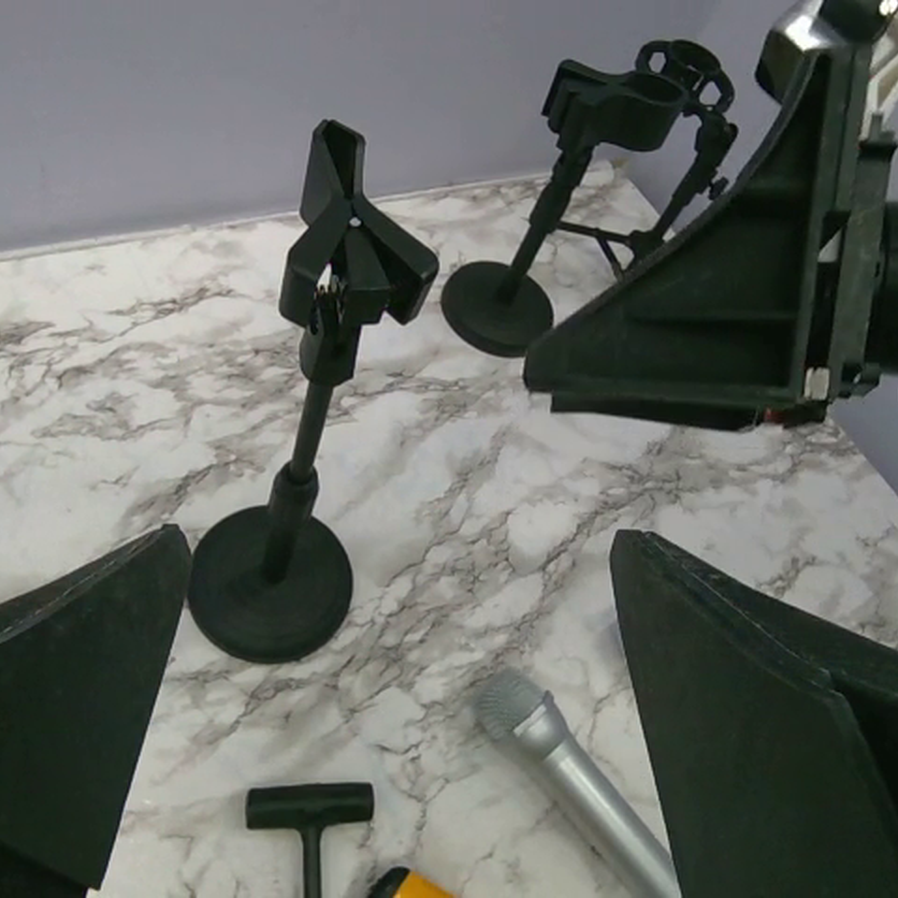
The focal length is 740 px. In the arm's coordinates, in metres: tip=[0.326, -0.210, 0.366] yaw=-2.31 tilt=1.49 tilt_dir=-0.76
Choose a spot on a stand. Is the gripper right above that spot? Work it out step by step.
Stand: at (270, 588)
Going straight down, the gripper lands at: (257, 815)
Error right in the image: about -0.010 m
Error up in the image: about 0.136 m
Image right, in the arm's axes = (cos(yaw), sin(yaw)) = (cos(-2.31), sin(-2.31)) = (-0.674, -0.739)
Image up, in the arm's axes = (-sin(yaw), cos(yaw)) = (0.739, -0.674)
Move = error right * image right + error up * image up = -0.010 * (-0.674, -0.739) + 0.136 * (0.739, -0.674) = (0.107, -0.084) m
Target = tip + move = (0.326, -0.210) + (0.107, -0.084) = (0.433, -0.294) m
Distance to move = sqrt(0.107^2 + (-0.084)^2) = 0.136 m
Lined up (within 0.02 m)? 0.136 >= 0.02, so no
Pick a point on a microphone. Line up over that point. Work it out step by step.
Microphone: at (519, 715)
Going straight down, the gripper lands at: (257, 815)
Error right in the image: about 0.151 m
Error up in the image: about 0.062 m
Image right, in the arm's axes = (cos(yaw), sin(yaw)) = (cos(-2.31), sin(-2.31)) = (-0.674, -0.739)
Image up, in the arm's axes = (-sin(yaw), cos(yaw)) = (0.739, -0.674)
Move = error right * image right + error up * image up = 0.151 * (-0.674, -0.739) + 0.062 * (0.739, -0.674) = (-0.056, -0.153) m
Target = tip + move = (0.326, -0.210) + (-0.056, -0.153) = (0.270, -0.363) m
Distance to move = sqrt((-0.056)^2 + (-0.153)^2) = 0.163 m
Lined up before the move (within 0.02 m)? 0.163 >= 0.02, so no
